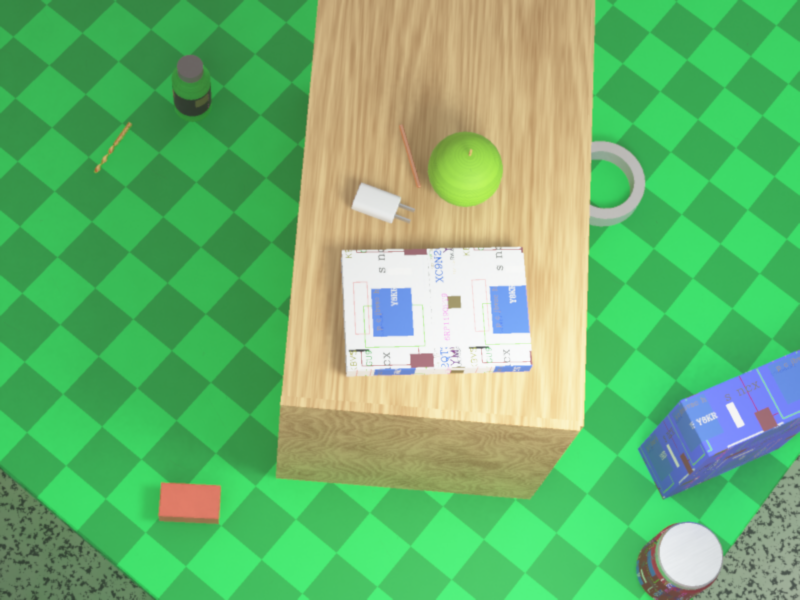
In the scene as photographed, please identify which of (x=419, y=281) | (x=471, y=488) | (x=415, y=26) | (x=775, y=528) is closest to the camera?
(x=419, y=281)

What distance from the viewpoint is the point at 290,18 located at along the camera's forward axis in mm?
2056

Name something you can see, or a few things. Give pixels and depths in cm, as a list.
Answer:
- block [189,503]: 181.3 cm
- plug [378,203]: 163.6 cm

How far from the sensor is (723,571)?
8.229 feet

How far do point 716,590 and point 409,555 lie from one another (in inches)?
32.26

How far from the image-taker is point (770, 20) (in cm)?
211.4

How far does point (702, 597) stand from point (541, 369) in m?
1.013

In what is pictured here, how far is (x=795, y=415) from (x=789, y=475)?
34.77 inches

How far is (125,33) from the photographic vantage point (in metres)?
2.029

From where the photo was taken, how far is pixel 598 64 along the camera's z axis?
6.795 feet

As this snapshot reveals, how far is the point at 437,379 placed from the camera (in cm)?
159.7

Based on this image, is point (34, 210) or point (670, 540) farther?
point (34, 210)

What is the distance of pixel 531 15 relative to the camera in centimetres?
174.0

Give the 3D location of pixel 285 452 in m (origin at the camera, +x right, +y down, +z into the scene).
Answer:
(-0.121, 0.162, 1.746)

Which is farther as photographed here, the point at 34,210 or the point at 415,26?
the point at 34,210

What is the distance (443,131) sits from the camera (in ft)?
5.531

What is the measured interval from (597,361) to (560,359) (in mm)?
334

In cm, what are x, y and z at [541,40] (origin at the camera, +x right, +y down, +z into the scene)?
(14.9, -27.3, 173.1)
